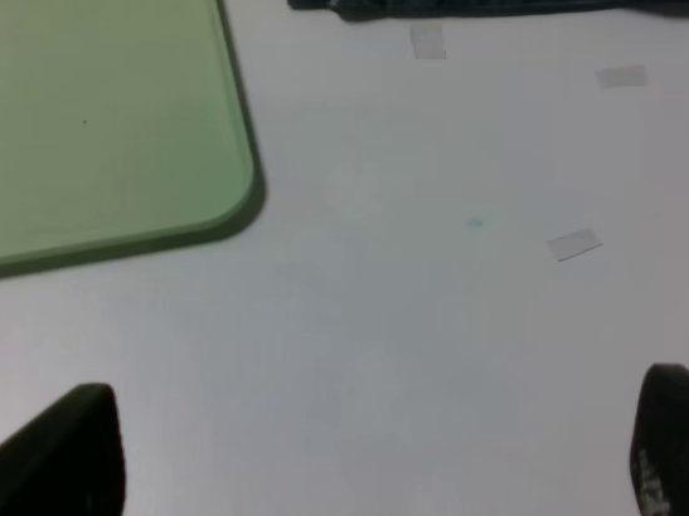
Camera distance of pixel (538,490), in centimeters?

30.0 centimeters

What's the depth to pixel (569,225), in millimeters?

362 millimeters

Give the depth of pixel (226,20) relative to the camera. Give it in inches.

15.8 inches

